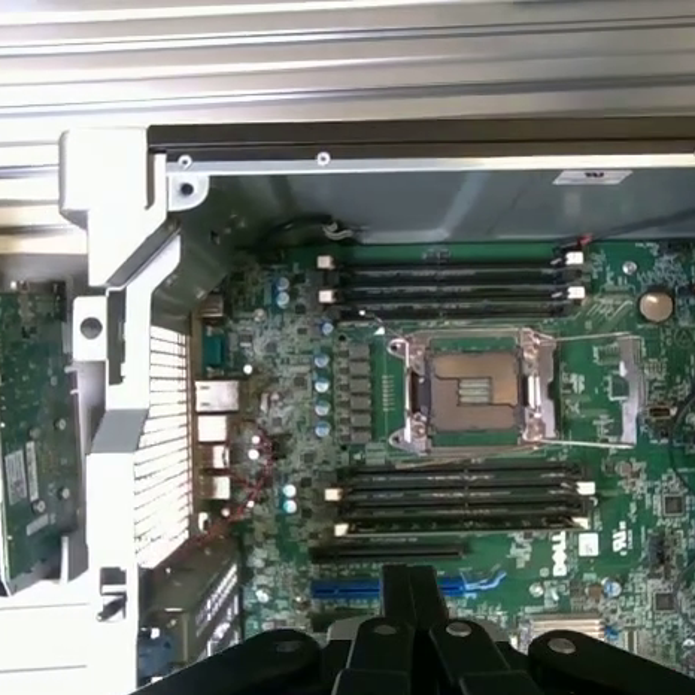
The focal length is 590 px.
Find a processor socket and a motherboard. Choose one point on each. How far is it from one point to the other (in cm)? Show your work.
Processor socket: at (476, 384), depth: about 35.6 cm
Motherboard: at (452, 406), depth: about 35.5 cm
Gap across the image: about 2.0 cm
Depth gap = 35.6 - 35.5 = 0.1 cm
Total distance = sqrt(gap across the image^2 + depth gap^2) = sqrt(2.0^2 + 0.1^2) = 2.0 cm
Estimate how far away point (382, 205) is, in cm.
27.7
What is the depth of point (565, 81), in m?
0.383
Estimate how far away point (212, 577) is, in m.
0.294
